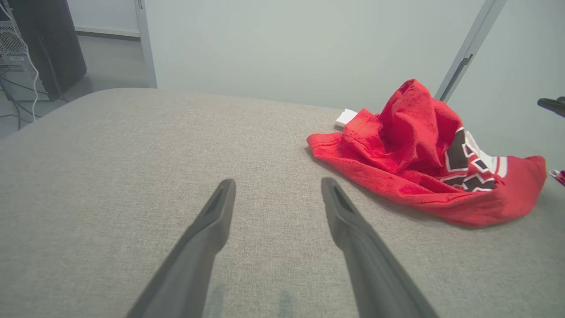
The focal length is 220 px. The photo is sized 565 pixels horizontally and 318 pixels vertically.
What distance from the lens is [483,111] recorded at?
2.485 feet

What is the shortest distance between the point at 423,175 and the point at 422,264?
89mm

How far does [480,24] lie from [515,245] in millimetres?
688

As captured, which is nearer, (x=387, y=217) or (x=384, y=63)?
(x=387, y=217)

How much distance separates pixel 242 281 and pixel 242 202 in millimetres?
70

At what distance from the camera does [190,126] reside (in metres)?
0.292

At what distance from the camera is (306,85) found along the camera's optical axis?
27.51 inches

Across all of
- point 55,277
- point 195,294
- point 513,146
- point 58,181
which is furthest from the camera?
point 513,146

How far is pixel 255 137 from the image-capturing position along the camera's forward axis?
0.291 meters

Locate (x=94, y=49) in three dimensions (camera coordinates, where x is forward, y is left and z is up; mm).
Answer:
(1654, 1525, 968)

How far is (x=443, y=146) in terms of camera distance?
0.777 ft

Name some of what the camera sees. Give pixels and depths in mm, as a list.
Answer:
- grey metal post [468, 49]: 618 mm
- dark computer tower [48, 44]: 876 mm
- plain pale wall [287, 44]: 624 mm

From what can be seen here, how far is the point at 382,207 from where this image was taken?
224 mm

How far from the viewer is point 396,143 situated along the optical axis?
0.832 feet

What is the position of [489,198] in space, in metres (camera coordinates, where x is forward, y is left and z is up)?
(0.201, -0.197, -0.028)

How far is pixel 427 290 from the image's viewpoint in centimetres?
16.9

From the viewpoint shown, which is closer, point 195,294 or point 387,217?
point 195,294

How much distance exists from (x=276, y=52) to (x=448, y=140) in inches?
21.60
